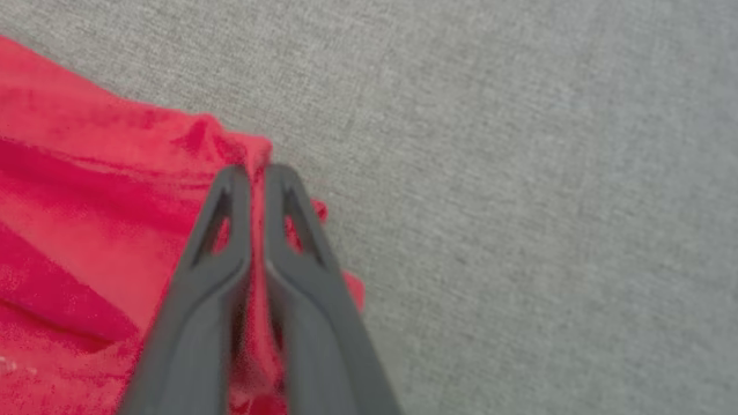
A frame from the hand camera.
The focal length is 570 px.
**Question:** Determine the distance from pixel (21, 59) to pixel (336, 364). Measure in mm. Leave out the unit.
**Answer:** 154

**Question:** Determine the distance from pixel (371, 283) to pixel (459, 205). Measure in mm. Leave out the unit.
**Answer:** 37

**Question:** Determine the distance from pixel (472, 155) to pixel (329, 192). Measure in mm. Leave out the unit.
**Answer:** 48

